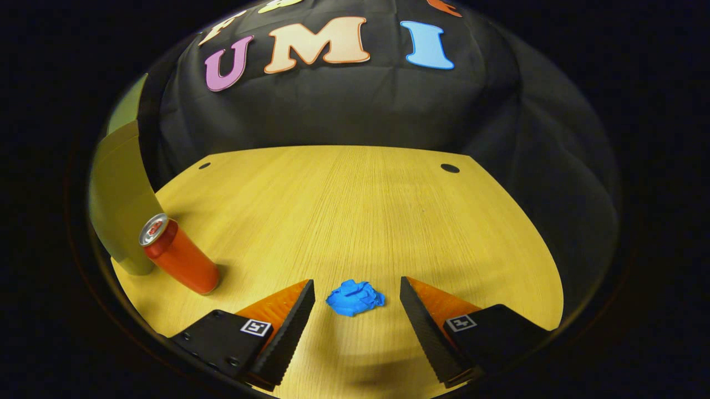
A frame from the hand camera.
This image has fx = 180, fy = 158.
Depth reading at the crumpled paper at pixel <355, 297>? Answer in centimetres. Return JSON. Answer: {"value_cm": 16.1}
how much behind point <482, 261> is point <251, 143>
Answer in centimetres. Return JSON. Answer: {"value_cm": 42.0}
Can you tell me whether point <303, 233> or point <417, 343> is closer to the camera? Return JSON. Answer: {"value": "point <417, 343>"}
